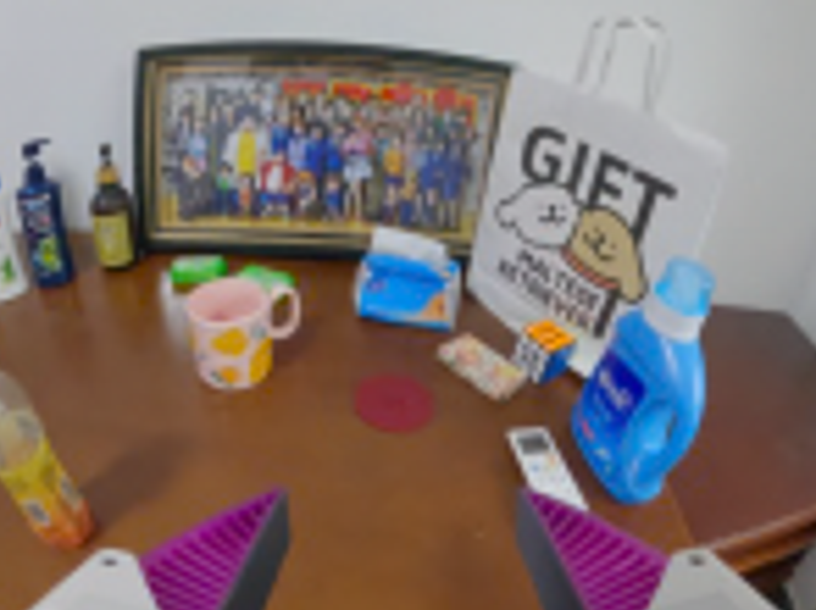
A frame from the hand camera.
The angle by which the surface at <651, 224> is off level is 90°.
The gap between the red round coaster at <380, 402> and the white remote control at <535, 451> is 0.089 m.
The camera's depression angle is 33°.
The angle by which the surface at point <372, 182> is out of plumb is 10°.
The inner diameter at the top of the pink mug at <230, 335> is 0.089 m.
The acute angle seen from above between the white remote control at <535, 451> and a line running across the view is 79°.
